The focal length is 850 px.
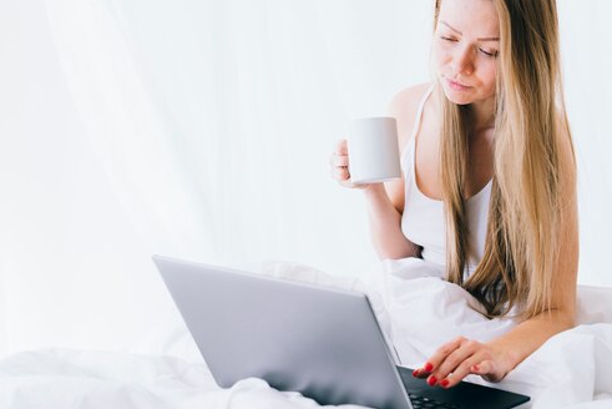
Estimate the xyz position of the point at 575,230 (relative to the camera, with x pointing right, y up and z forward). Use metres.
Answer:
(0.51, -0.05, 1.63)

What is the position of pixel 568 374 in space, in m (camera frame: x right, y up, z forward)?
(0.35, -0.23, 1.15)

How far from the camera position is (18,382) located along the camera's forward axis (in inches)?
41.6

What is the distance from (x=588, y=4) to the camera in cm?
282

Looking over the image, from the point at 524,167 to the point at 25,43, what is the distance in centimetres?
168

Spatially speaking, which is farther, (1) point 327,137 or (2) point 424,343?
(1) point 327,137

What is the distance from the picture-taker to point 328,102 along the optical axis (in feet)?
9.66

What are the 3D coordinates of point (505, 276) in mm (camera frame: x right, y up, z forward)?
(384, -138, 1649)

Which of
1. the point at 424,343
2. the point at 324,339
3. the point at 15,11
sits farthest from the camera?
the point at 15,11

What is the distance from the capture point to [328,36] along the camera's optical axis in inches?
114

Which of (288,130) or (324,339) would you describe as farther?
(288,130)

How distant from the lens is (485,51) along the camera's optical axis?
1.58m

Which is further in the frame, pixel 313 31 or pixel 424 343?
pixel 313 31

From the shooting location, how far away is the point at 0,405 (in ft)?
3.35

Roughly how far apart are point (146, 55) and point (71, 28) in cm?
25

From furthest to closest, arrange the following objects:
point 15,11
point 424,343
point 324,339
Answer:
point 15,11 → point 424,343 → point 324,339

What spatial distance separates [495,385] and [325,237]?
5.68 ft

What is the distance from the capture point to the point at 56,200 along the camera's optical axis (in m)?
2.65

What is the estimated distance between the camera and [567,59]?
110 inches

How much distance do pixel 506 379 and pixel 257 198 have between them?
5.87 ft

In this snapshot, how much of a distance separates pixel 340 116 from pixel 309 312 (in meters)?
1.98

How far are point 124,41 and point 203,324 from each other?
1.66 m

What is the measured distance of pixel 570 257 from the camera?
160cm
